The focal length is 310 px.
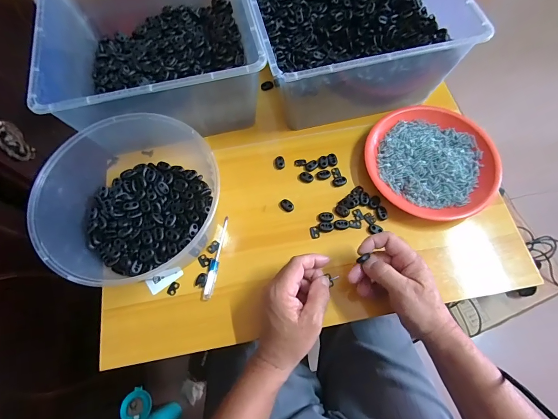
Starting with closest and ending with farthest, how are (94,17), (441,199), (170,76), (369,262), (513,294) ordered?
(369,262) < (441,199) < (170,76) < (94,17) < (513,294)

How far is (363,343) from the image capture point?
482 mm

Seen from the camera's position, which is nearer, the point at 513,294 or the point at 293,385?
the point at 293,385

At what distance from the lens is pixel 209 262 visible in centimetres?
44.1

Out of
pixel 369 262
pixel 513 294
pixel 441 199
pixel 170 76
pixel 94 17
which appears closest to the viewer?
pixel 369 262

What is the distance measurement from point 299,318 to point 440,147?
1.128 ft

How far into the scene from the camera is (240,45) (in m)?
0.529

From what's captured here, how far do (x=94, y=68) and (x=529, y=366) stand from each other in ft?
4.330

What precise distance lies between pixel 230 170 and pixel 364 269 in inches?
10.07

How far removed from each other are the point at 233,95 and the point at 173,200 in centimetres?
19.1

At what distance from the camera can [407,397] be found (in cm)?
44.1

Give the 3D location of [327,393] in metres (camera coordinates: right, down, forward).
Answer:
(0.077, 0.292, 0.495)

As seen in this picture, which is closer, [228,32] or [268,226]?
[268,226]

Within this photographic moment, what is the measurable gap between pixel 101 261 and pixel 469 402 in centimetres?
48.3

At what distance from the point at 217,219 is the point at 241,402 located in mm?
238

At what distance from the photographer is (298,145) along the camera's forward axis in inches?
20.34

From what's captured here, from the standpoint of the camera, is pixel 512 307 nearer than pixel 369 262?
No

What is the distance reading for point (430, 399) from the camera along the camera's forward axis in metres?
0.447

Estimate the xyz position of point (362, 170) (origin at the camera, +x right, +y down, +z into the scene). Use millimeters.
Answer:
(131, -62, 488)

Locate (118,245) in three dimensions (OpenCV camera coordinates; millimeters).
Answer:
(-226, 50, 438)

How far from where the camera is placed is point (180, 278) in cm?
43.6

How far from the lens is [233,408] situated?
329mm

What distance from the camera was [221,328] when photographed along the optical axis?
407mm
